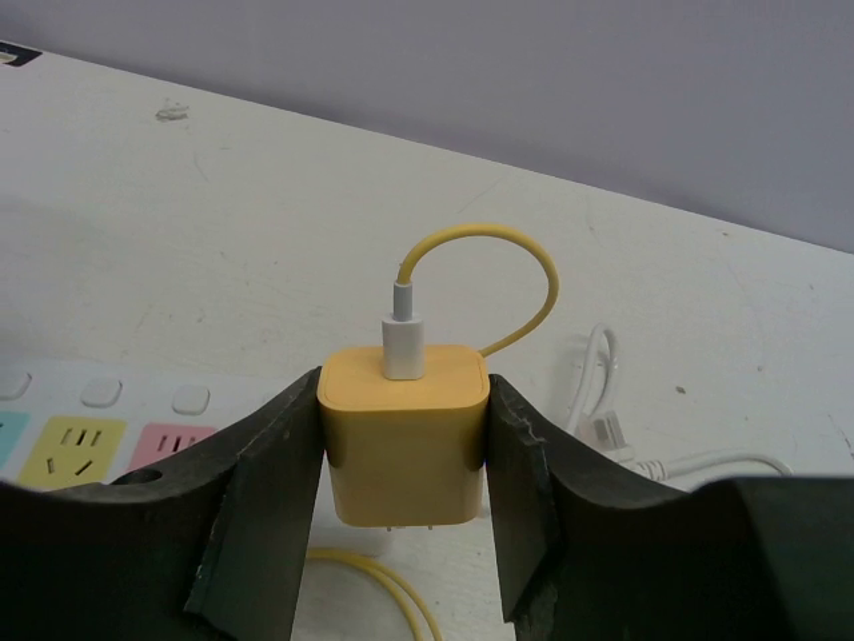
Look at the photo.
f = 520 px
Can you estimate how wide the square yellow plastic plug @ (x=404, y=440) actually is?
Close to 3.8 cm.
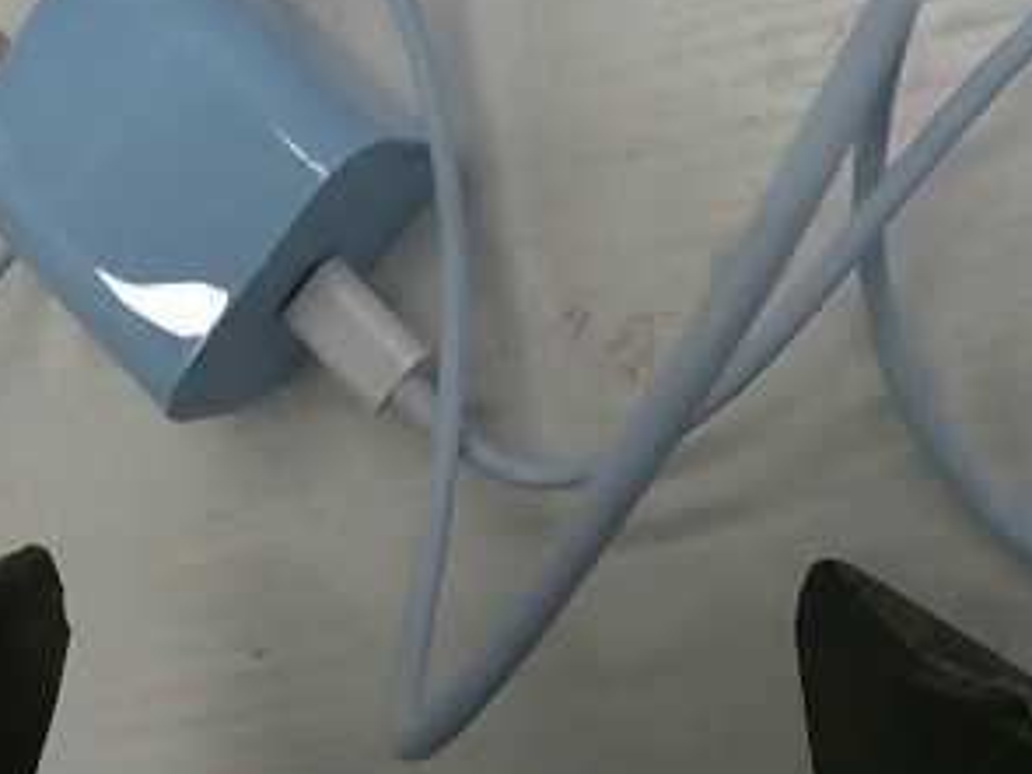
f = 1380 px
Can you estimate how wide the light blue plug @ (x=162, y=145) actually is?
Close to 4.3 cm.
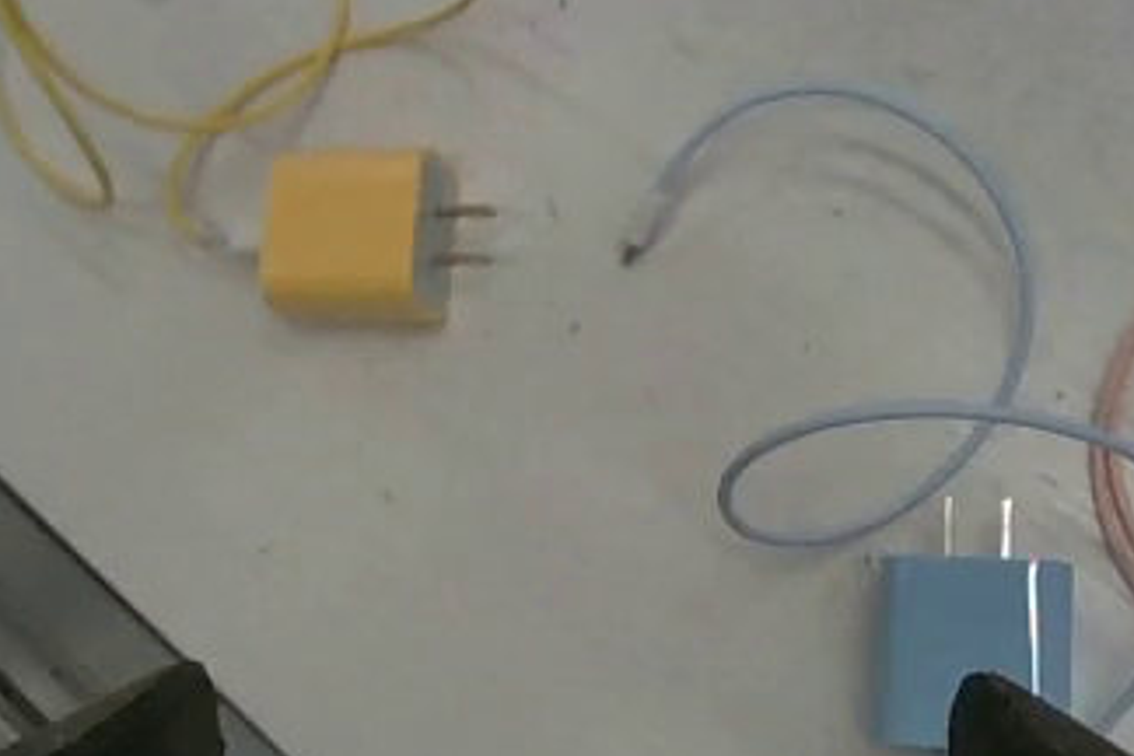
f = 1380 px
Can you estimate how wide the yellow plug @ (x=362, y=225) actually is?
Close to 4.8 cm.
